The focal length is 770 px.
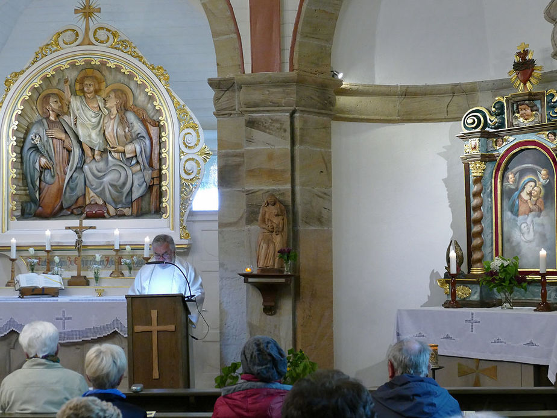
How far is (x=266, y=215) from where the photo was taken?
7.56 m

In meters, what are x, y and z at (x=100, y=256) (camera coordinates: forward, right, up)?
(9.65, -2.24, -0.60)

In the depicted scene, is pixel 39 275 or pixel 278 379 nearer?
pixel 278 379

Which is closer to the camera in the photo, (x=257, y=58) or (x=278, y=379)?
(x=278, y=379)

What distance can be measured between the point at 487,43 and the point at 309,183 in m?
2.81

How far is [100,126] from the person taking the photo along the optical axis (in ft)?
32.4

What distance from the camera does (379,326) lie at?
880 cm

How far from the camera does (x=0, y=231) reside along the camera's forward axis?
381 inches

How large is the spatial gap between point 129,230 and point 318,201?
294cm

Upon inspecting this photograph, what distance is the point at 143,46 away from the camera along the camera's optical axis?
34.8 feet

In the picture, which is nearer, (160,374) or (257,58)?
(160,374)

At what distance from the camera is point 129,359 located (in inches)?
239

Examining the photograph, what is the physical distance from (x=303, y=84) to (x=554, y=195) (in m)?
2.78

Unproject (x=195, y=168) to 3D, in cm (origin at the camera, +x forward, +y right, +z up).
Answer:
(957, -103, 50)

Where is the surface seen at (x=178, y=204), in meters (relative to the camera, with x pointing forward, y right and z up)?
(9.55, -1.24, 0.05)

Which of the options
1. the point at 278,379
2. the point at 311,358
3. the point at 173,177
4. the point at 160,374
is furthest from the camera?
the point at 173,177

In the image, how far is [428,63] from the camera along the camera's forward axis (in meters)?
8.95

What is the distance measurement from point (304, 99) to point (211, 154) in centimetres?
223

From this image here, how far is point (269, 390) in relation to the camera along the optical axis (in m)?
3.51

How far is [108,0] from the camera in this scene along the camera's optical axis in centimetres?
1065

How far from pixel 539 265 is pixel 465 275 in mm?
902

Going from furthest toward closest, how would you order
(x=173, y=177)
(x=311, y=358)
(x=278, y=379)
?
(x=173, y=177)
(x=311, y=358)
(x=278, y=379)

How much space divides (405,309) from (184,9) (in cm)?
533
